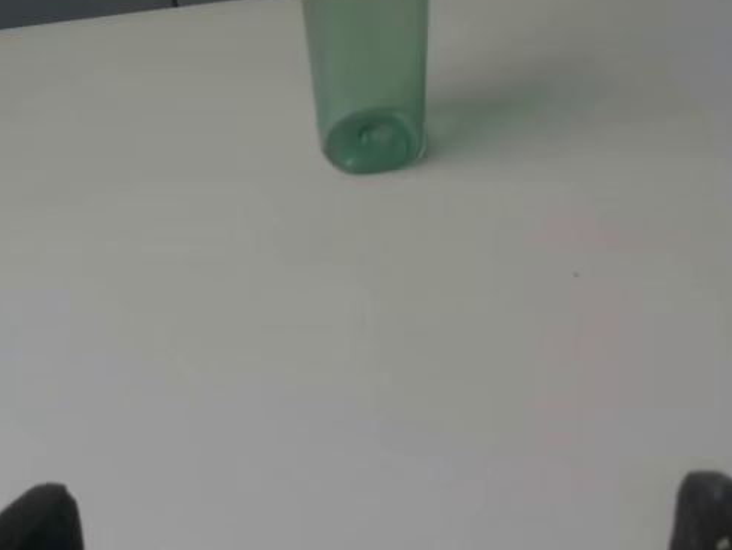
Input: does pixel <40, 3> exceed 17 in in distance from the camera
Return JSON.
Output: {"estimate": true}
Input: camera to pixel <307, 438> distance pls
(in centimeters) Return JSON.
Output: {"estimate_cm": 36.1}
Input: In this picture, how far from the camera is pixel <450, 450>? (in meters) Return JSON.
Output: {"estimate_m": 0.354}
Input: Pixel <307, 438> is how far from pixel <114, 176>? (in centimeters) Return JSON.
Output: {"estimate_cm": 21.8}
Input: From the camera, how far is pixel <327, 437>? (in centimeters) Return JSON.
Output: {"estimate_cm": 36.2}
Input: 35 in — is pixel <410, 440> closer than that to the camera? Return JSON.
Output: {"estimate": true}
